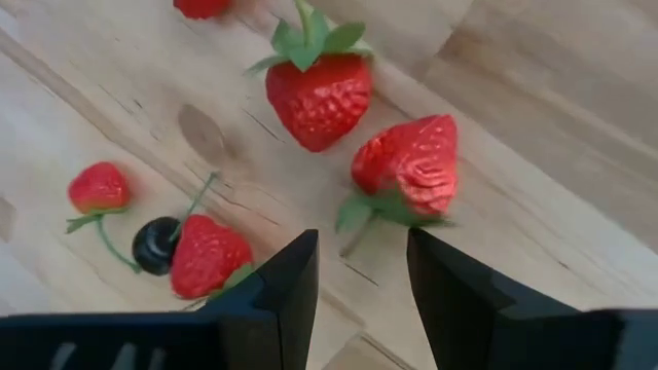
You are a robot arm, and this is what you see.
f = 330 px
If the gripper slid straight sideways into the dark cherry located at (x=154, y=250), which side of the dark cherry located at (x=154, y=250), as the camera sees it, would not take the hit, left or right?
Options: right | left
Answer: left
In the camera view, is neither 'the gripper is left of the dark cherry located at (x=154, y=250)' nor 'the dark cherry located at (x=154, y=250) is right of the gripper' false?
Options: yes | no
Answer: no
